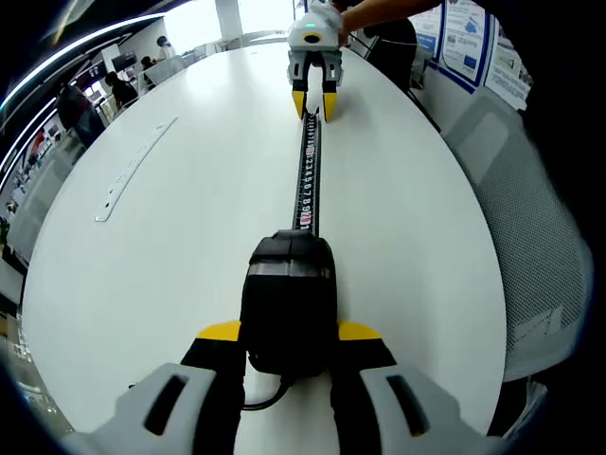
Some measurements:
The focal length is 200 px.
Give the depth of the spot at pixel (416, 210) relative to the camera. Give it in cm. -> It's 19.7 cm away.
Is distance camera to the spot at pixel (256, 105) smaller than 70 cm? Return a boolean. -> True
Figure out the depth difference between the spot at pixel (453, 168) and the closer spot at pixel (465, 240)
Give it in cm. -> 6.2 cm behind.
how much further back is the spot at pixel (190, 289) compared to the spot at pixel (182, 333)
Give it in cm. -> Depth difference is 2.1 cm.
How far does the camera sit from the spot at pixel (161, 313) in cm? -> Somewhere near 15.0 cm.
From the spot at pixel (465, 240), how far is the spot at pixel (416, 210) in cm? -> Roughly 7.7 cm in a straight line.
